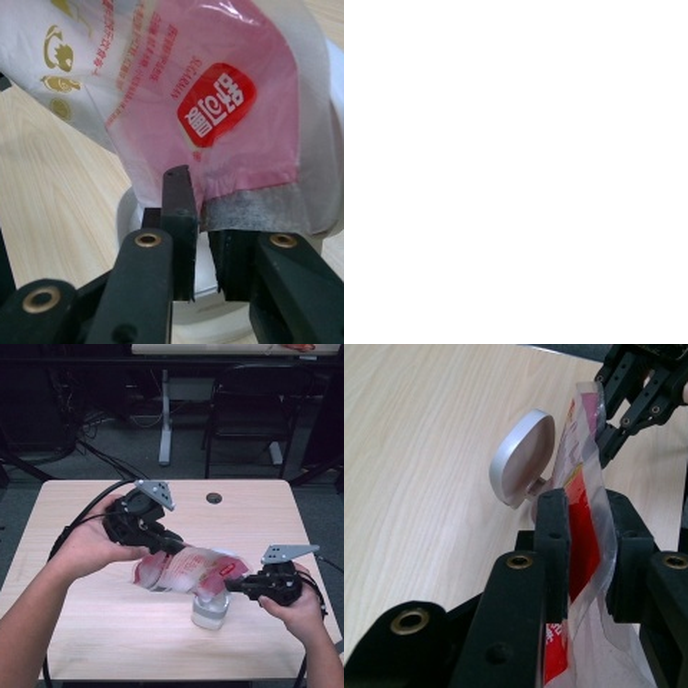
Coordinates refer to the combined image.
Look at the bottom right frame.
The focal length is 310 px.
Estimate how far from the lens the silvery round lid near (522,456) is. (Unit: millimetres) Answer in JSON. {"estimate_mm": 240}
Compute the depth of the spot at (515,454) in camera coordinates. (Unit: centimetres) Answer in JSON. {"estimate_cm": 22.8}
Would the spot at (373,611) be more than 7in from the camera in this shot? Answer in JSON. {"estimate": true}
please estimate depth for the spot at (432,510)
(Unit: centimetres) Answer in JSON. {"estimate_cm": 40.7}
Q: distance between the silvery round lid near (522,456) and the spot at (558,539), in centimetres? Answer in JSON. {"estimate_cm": 16.6}
